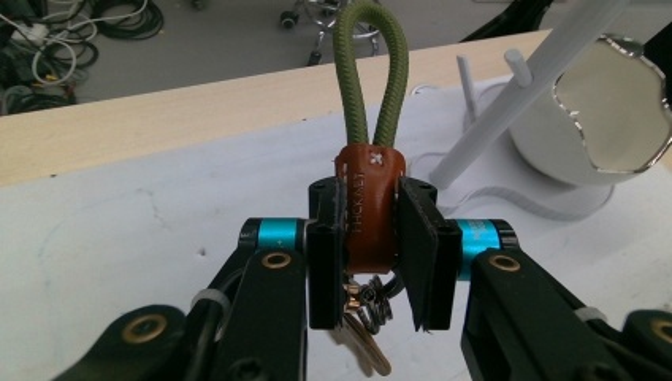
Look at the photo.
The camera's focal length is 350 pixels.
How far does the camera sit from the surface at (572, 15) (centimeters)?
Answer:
about 17.0 cm
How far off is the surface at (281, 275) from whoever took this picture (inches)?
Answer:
about 2.6 in
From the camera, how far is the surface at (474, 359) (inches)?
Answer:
about 2.8 in
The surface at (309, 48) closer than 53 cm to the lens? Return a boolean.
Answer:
false
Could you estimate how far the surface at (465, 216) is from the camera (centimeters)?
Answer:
about 31.1 cm
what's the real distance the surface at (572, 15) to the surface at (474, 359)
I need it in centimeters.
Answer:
about 18.1 cm
